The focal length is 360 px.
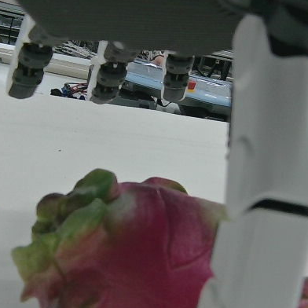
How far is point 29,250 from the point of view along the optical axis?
153 millimetres

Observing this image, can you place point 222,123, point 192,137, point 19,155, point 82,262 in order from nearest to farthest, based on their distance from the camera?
point 82,262
point 19,155
point 192,137
point 222,123

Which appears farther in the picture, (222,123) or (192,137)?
(222,123)

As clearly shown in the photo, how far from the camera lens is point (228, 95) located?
0.803 m

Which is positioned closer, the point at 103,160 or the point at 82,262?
the point at 82,262

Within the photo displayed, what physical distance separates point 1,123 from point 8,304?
0.274 metres

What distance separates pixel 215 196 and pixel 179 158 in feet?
0.288

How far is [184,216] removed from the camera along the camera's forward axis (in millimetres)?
155

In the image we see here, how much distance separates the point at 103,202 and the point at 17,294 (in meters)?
0.123

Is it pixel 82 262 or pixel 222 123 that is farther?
pixel 222 123

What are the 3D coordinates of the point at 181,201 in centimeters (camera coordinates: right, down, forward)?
(1.2, 2.1, 16.1)

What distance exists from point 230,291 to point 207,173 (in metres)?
0.396

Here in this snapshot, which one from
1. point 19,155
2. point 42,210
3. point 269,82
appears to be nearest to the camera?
point 269,82

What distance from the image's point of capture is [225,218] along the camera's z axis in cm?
7.3

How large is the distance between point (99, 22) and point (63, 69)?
95.1 centimetres

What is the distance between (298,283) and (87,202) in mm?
108

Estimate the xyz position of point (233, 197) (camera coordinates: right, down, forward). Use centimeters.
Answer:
(1.5, 0.8, 7.1)

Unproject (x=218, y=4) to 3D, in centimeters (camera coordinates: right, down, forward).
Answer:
(1.5, -3.5, 8.4)

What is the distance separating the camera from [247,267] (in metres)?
0.067

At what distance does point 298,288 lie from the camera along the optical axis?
0.226ft

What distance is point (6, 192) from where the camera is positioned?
32.4 centimetres

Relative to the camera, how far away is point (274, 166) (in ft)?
0.220

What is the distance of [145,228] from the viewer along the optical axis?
0.146m
